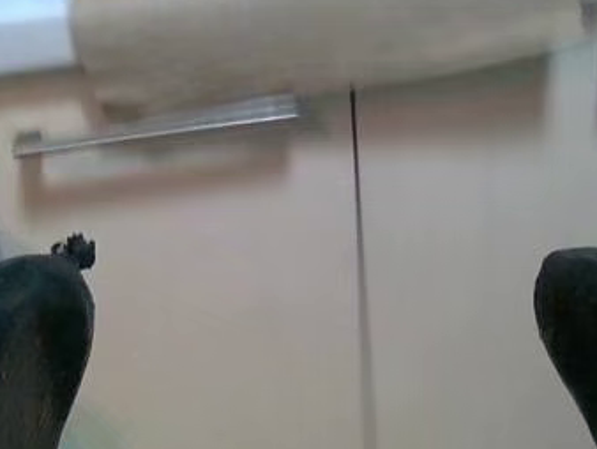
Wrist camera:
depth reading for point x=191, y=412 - 66.8 cm
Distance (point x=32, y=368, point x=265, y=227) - 49.3 cm
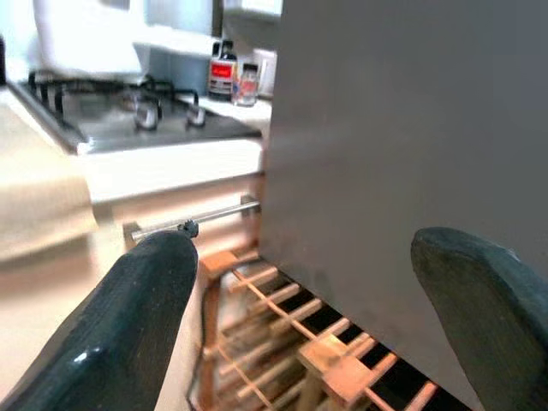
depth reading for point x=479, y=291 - 7.2 cm
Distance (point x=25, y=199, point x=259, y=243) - 30.8 cm
